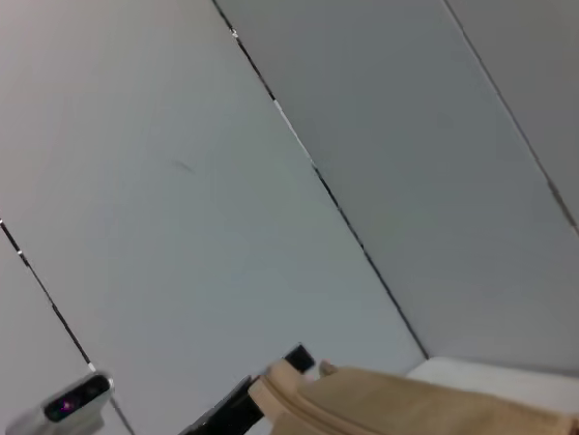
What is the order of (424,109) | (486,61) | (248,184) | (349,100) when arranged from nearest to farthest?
(486,61), (424,109), (349,100), (248,184)

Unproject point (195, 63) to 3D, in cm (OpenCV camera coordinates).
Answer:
(-13.8, -22.5, 92.2)

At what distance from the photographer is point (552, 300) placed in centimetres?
64.4

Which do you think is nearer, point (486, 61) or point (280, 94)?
point (486, 61)

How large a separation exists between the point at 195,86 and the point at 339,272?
0.35 meters

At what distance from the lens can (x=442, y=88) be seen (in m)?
0.63

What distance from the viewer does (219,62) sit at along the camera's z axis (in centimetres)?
93.2

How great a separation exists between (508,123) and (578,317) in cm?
20.9

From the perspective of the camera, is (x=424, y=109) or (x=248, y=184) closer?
(x=424, y=109)

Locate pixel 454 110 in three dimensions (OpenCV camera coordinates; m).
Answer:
(0.167, -0.109, 0.634)

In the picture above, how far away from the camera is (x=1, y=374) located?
0.80m

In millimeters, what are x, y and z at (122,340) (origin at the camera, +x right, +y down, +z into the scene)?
(-221, 163, 843)

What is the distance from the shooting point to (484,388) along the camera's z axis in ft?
2.45

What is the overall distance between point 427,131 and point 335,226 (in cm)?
29.6

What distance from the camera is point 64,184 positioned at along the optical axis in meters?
0.85

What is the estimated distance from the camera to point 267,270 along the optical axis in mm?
910

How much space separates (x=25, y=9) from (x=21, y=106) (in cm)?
13.4

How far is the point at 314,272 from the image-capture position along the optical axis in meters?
0.93

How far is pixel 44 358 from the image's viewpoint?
31.99 inches

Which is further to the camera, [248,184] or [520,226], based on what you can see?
[248,184]

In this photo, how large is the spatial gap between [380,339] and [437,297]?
0.15 meters

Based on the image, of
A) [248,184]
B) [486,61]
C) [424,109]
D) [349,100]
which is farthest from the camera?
[248,184]

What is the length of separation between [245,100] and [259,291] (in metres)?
0.28
